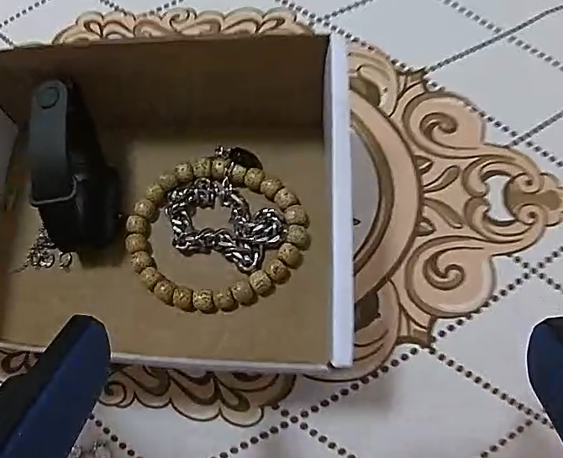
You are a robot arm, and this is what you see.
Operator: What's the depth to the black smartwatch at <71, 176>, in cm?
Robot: 19.8 centimeters
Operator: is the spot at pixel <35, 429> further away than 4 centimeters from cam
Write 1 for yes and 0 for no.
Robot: 1
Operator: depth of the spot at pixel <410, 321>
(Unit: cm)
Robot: 22.0 centimeters
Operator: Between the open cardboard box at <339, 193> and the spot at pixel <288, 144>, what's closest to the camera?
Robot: The open cardboard box at <339, 193>
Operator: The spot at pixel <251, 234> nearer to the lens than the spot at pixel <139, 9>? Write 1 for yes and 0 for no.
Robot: 1
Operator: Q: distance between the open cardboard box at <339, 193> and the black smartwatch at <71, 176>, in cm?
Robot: 11.0 centimeters
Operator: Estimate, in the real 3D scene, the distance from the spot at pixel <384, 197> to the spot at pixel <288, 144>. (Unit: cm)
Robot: 5.2 centimeters
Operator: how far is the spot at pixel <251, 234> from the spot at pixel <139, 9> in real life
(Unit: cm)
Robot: 15.9 centimeters
